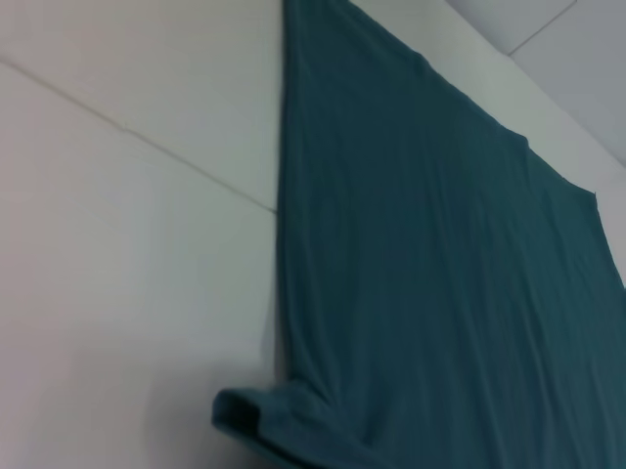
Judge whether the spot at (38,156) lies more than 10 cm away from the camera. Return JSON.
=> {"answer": true}
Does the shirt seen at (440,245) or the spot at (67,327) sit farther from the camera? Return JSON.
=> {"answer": "shirt seen at (440,245)"}
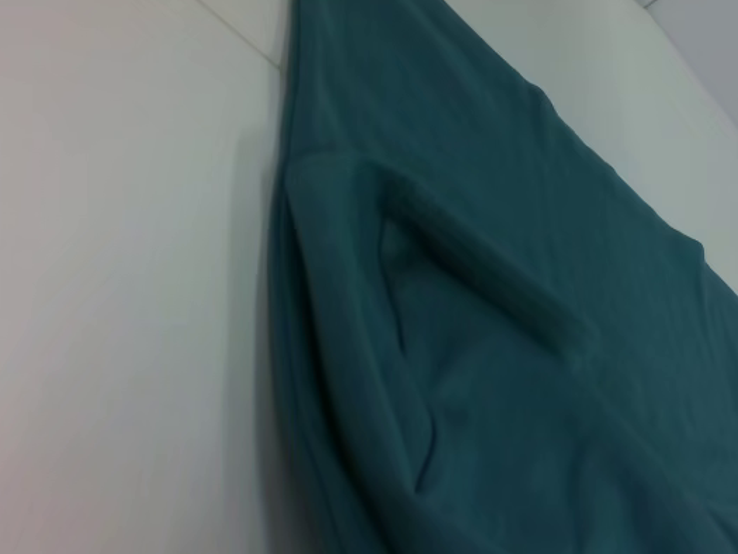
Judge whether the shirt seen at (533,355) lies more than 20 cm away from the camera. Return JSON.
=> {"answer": true}
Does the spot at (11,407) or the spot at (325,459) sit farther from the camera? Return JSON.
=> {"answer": "spot at (325,459)"}
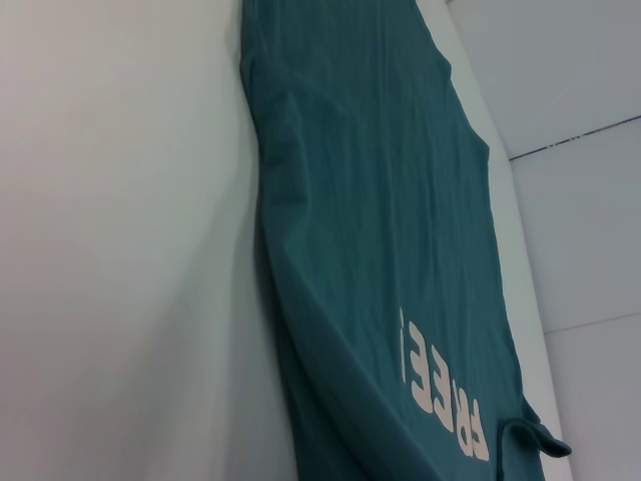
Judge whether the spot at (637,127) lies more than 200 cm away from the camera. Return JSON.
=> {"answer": false}
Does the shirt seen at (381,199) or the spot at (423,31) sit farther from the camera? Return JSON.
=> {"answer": "spot at (423,31)"}
